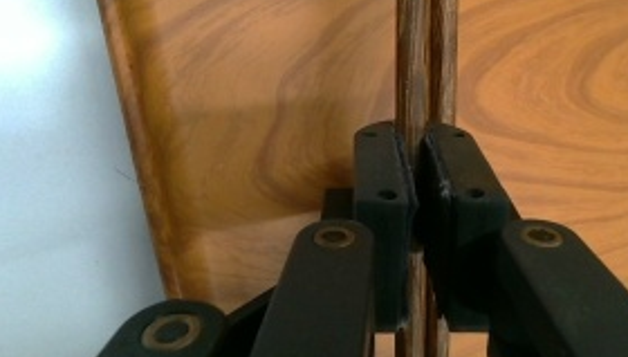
Work out which of point [232, 234] and point [492, 52] is closer to the camera. point [232, 234]
Looking at this photo, is point [409, 72] or point [541, 10] farther from where the picture was taken? point [541, 10]
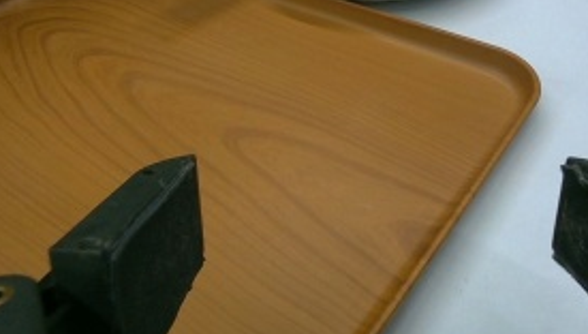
Work out which of point [204, 95] and point [411, 328] is closer to the camera. point [411, 328]
Looking at this photo, is point [212, 270] or point [193, 116] farther from where the picture was taken? point [193, 116]
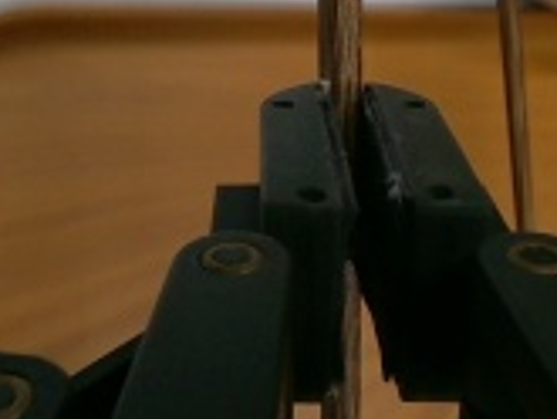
Work out which of point [315, 282] and point [59, 342] is closer to the camera. point [315, 282]
Looking at this photo, is point [254, 272] or point [332, 11] farther from where the picture was taken? point [332, 11]
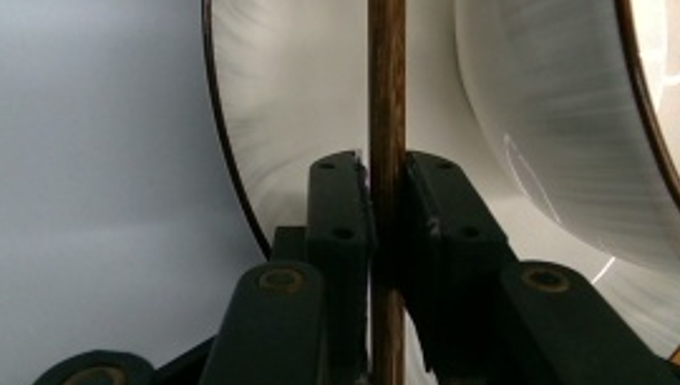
Work out which of point [298, 376] and point [615, 267] is closer to the camera. point [298, 376]
Looking at this photo, is point [590, 293] or point [389, 8] farther from where the picture was taken? point [389, 8]
